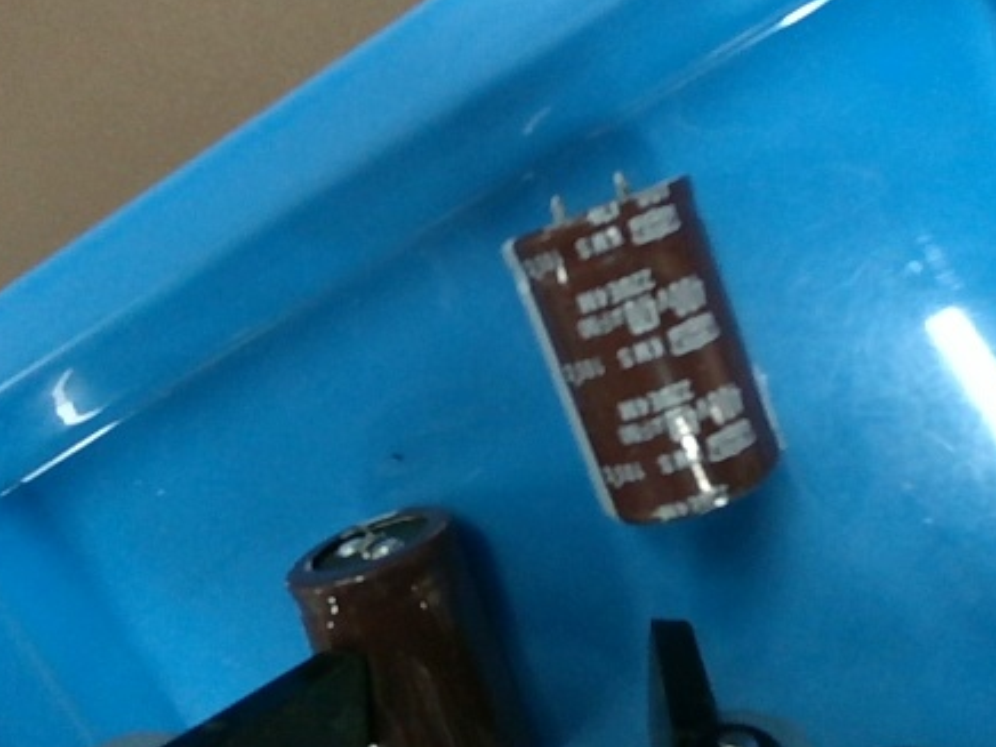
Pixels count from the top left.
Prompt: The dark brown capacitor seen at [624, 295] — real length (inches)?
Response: 2 inches

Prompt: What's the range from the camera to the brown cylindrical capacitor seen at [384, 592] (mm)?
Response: 143 millimetres

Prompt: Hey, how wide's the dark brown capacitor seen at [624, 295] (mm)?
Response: 26 millimetres

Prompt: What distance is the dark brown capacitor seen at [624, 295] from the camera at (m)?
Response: 0.12 metres

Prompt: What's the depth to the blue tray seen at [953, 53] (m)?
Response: 0.13 metres

